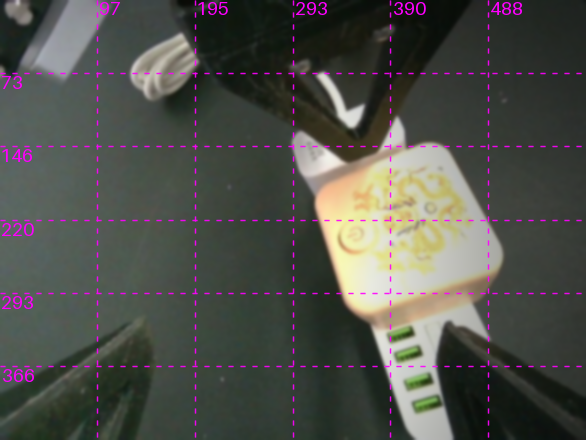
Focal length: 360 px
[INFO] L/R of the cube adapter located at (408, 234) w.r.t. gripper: right
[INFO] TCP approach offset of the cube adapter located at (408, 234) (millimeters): 42
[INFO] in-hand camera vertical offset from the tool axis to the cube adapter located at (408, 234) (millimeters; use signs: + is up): +13
